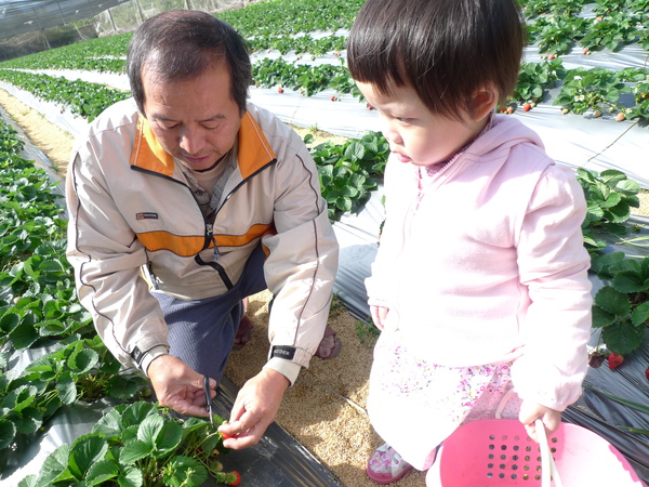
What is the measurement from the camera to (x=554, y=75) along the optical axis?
3.94m

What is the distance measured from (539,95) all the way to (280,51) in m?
6.01

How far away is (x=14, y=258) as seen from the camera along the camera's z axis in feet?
9.39

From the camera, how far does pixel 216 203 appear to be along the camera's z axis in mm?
1713

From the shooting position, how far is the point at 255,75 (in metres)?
7.52

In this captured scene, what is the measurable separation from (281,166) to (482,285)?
33.9 inches

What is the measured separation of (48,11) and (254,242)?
4115 centimetres

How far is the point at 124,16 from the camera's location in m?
36.1

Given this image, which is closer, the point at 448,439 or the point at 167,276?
the point at 448,439

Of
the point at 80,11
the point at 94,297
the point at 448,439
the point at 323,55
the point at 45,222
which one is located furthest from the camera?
the point at 80,11

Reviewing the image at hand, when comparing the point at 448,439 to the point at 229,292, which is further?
the point at 229,292

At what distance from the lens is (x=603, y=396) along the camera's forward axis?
1679 millimetres

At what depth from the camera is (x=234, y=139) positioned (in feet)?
4.93

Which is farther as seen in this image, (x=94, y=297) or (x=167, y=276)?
(x=167, y=276)

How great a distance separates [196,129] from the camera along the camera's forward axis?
136 cm

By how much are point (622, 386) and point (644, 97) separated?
242 cm

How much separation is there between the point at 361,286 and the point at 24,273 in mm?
1771

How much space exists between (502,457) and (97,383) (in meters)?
1.41

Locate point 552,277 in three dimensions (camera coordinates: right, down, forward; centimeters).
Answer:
(50, 7, 104)

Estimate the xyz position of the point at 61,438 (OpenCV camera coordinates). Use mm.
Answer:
(-858, 636, 1555)

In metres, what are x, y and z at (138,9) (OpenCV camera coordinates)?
(-13.71, -17.31, 35.25)

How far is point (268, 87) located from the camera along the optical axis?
693cm

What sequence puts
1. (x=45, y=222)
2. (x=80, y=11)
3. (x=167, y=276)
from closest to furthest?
(x=167, y=276) < (x=45, y=222) < (x=80, y=11)
